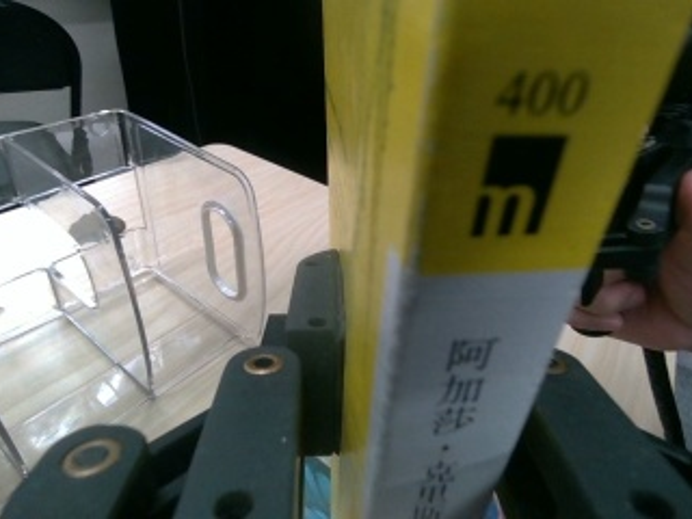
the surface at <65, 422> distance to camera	28.7 cm
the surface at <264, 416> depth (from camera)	6.2 cm
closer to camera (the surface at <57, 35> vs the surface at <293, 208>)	the surface at <293, 208>
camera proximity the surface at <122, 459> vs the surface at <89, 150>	the surface at <122, 459>
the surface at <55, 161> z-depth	31.0 cm
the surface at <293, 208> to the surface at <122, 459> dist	49.8 cm
